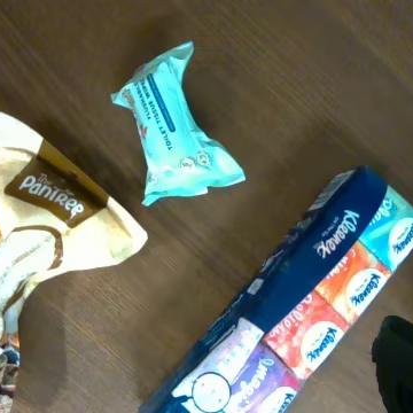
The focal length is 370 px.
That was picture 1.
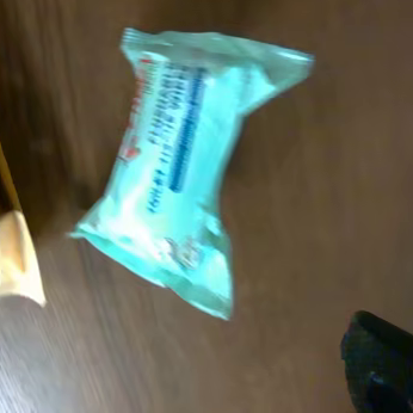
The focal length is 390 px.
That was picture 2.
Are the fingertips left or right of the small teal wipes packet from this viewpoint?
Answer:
left
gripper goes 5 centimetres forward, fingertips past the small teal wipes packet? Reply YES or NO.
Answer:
NO
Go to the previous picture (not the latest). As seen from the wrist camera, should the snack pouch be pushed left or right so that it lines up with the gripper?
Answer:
right
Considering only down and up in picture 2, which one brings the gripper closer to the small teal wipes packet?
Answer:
up
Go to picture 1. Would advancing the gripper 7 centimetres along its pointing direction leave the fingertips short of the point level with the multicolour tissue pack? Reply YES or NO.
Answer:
YES
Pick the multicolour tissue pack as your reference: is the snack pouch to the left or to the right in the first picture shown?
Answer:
left
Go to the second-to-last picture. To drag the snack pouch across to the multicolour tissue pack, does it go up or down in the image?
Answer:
down
